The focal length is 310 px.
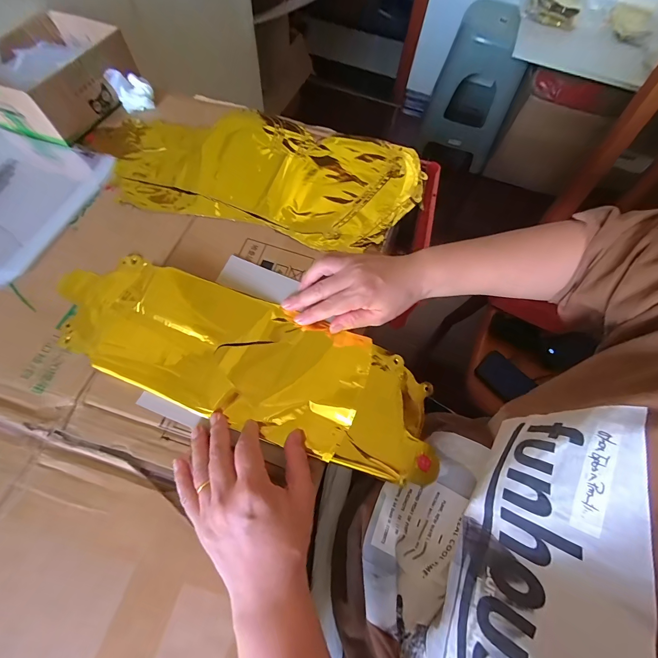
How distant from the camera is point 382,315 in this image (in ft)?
1.101

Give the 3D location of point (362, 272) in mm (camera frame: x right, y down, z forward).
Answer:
(34, -58, 320)

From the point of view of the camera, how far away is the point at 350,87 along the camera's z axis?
1837 mm

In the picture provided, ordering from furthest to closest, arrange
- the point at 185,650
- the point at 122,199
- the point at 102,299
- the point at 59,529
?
the point at 122,199, the point at 102,299, the point at 59,529, the point at 185,650

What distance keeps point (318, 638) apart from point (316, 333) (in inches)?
9.85

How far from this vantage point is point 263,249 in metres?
0.389

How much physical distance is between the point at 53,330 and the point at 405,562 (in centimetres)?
42.7

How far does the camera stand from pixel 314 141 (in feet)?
1.565

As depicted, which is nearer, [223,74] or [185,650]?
[185,650]

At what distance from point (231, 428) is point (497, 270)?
0.320m

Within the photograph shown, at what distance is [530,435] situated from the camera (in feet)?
0.751

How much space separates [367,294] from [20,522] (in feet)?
1.181

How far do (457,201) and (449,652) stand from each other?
205.6 cm

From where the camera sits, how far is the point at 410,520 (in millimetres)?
321

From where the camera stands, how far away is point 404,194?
17.62 inches

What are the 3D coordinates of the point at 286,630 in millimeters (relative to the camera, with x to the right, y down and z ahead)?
(-28, 201, 207)

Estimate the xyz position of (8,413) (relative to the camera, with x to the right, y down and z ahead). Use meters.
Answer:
(-0.304, 0.081, 0.295)

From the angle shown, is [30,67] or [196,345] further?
[30,67]

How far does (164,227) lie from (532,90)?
173.4cm

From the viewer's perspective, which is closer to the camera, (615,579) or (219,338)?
(615,579)

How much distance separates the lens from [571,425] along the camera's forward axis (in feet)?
0.682

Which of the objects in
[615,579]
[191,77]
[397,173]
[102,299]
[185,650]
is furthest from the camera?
[191,77]

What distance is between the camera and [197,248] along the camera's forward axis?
377mm
